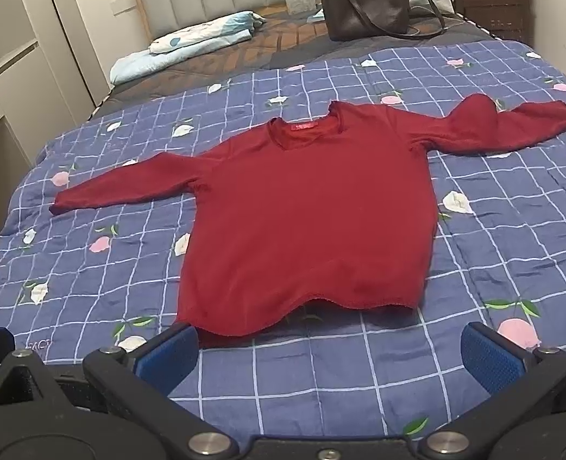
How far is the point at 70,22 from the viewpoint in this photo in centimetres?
190.1

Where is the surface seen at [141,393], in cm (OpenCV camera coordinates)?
(-2.9, 3.2, 7.2)

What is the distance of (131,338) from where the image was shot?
1.736 feet

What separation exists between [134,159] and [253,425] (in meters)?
0.69

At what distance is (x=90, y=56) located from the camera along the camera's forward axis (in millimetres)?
2133

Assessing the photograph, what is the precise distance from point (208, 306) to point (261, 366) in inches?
4.34

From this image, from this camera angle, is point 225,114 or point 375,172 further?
point 225,114

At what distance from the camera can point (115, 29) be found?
2109 millimetres

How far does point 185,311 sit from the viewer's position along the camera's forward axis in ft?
1.69

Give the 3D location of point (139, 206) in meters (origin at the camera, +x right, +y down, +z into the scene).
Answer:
(-0.287, -0.046, 0.773)

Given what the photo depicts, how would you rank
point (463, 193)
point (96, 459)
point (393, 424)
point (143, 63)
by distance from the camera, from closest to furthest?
point (96, 459) → point (393, 424) → point (463, 193) → point (143, 63)

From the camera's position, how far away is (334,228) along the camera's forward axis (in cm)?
58.4

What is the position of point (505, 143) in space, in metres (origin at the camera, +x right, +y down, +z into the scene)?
(0.387, -0.154, 0.626)

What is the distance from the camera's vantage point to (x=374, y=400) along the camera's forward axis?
0.39 metres

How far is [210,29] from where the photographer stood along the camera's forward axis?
4.968 feet

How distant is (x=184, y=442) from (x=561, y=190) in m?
0.66

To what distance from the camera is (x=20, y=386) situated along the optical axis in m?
0.08

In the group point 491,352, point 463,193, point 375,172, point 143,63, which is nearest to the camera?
point 491,352

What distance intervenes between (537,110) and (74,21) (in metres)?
2.38

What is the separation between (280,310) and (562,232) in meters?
0.40

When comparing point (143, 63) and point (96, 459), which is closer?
point (96, 459)

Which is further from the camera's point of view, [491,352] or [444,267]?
[444,267]

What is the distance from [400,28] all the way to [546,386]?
138.5 centimetres
